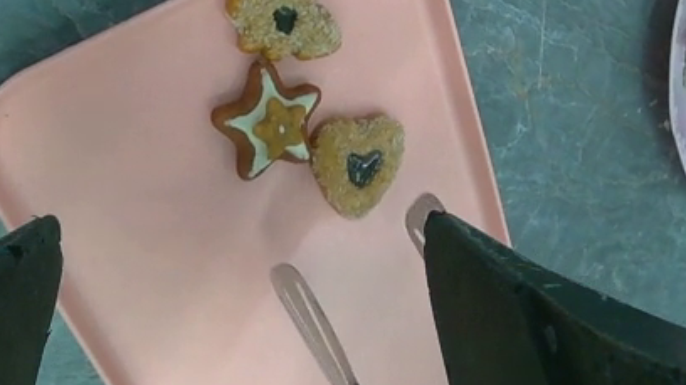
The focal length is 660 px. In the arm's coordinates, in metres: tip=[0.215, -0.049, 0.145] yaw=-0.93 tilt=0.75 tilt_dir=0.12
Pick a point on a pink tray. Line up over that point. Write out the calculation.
Pink tray: at (98, 138)
Spot straight below the gripper: (103, 129)
Error right in the image ~ -0.002 m
Error up in the image ~ -0.004 m
Image right, in the arm's axes = (cos(yaw), sin(yaw)) = (cos(-0.93), sin(-0.93)) = (0.598, -0.802)
Image up, in the arm's axes = (-sin(yaw), cos(yaw)) = (0.802, 0.598)
Move = error right * image right + error up * image up = -0.002 * (0.598, -0.802) + (-0.004) * (0.802, 0.598) = (-0.004, -0.001) m
New position = tip + move = (0.215, -0.049) + (-0.004, -0.001) = (0.211, -0.050) m
Length of the move = sqrt((-0.004)**2 + (-0.001)**2) = 0.004 m
Lined up already (within 0.02 m)? 0.004 < 0.02, so yes
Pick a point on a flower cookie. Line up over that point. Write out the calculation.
Flower cookie: at (278, 17)
Spot straight below the gripper: (103, 129)
Error right in the image ~ 0.074 m
Error up in the image ~ 0.044 m
Image right, in the arm's axes = (cos(yaw), sin(yaw)) = (cos(-0.93), sin(-0.93)) = (0.598, -0.802)
Image up, in the arm's axes = (-sin(yaw), cos(yaw)) = (0.802, 0.598)
Move = error right * image right + error up * image up = 0.074 * (0.598, -0.802) + 0.044 * (0.802, 0.598) = (0.080, -0.033) m
New position = tip + move = (0.215, -0.049) + (0.080, -0.033) = (0.295, -0.082) m
Length of the move = sqrt(0.080**2 + (-0.033)**2) = 0.087 m
Lined up already (within 0.02 m)? 0.087 >= 0.02, so no
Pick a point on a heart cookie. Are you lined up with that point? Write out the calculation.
Heart cookie: at (357, 152)
Spot straight below the gripper: (103, 129)
Error right in the image ~ 0.116 m
Error up in the image ~ -0.019 m
Image right, in the arm's axes = (cos(yaw), sin(yaw)) = (cos(-0.93), sin(-0.93)) = (0.598, -0.802)
Image up, in the arm's axes = (-sin(yaw), cos(yaw)) = (0.802, 0.598)
Move = error right * image right + error up * image up = 0.116 * (0.598, -0.802) + (-0.019) * (0.802, 0.598) = (0.054, -0.104) m
New position = tip + move = (0.215, -0.049) + (0.054, -0.104) = (0.269, -0.153) m
Length of the move = sqrt(0.054**2 + (-0.104)**2) = 0.117 m
Lined up (within 0.02 m)? 0.117 >= 0.02, so no
